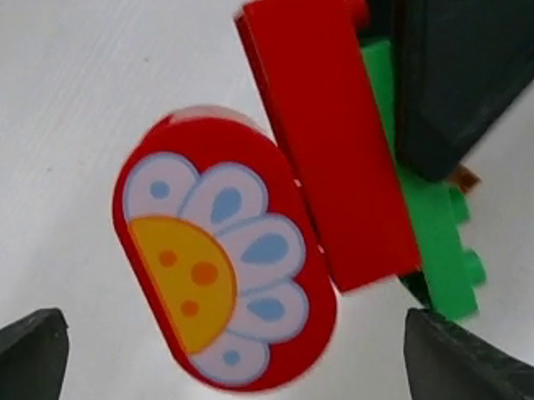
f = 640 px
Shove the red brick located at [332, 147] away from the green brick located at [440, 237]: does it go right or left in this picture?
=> left
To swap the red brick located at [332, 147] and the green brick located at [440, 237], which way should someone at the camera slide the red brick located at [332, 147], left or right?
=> right
